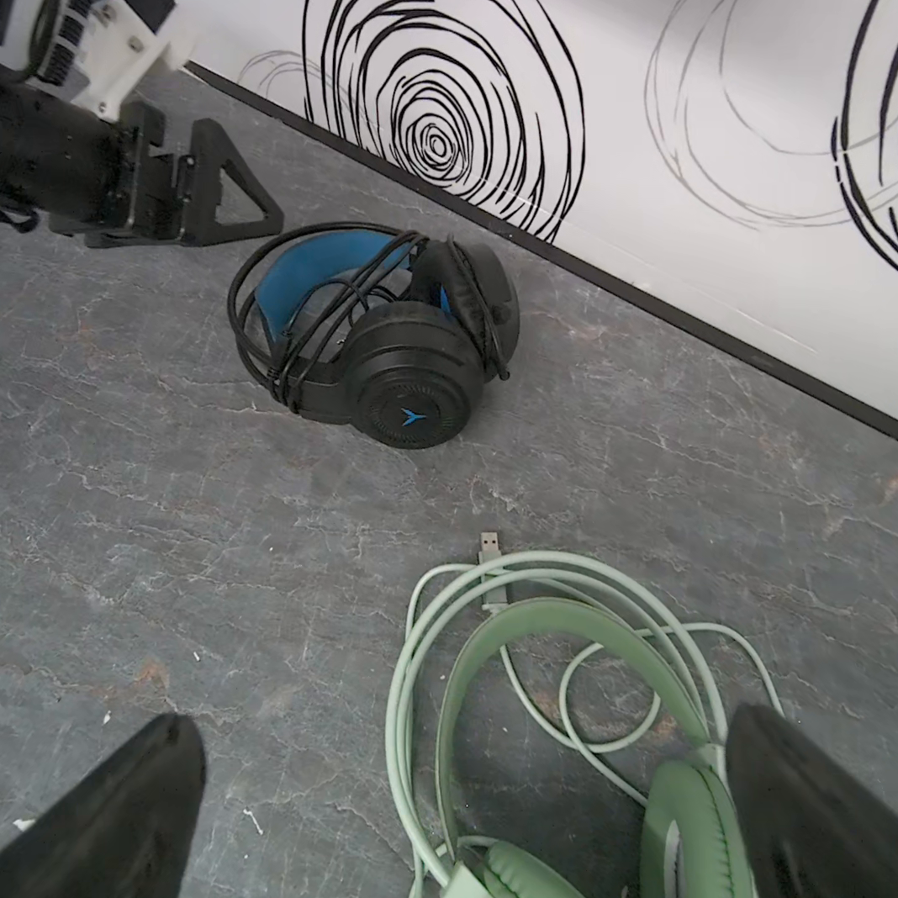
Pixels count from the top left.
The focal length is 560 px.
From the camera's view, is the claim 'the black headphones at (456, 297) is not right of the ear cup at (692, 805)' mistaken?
no
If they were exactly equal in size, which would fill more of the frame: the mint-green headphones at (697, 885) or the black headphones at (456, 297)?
the mint-green headphones
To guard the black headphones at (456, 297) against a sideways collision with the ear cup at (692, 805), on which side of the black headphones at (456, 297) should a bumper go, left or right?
right
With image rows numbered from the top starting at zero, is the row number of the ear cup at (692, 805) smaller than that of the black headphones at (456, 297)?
no
